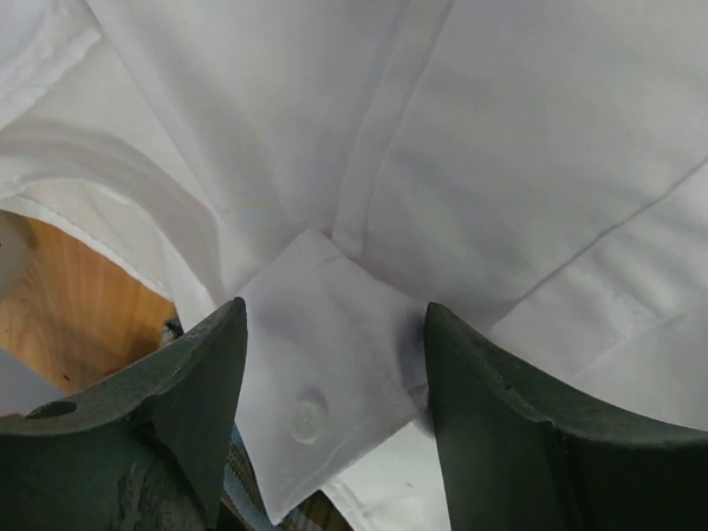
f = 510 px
### Estimate how far the button @ column 311, row 407 sits to the left or right of the gripper tips. Use cm.
Left 0.6 cm

### Need the left-right offset of the shirt @ column 346, row 141 wrt the fingertips. Use cm.
Right 0.3 cm

### find the forward offset of the shirt @ column 346, row 141 from the fingertips along the gripper's axis
[A] 5.2 cm
[B] 0.8 cm
[C] 1.5 cm
[D] 2.8 cm
[D]

